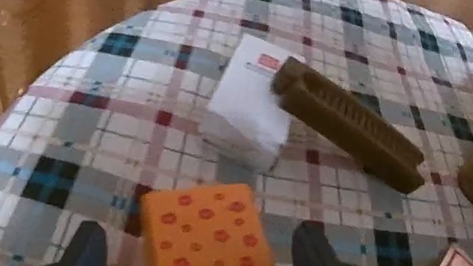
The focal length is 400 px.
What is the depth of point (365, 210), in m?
0.187
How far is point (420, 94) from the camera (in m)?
0.264
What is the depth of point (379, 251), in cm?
17.1
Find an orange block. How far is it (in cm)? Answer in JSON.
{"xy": [207, 252], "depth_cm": 12.3}
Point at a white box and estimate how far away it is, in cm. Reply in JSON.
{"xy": [246, 126], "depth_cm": 18.2}
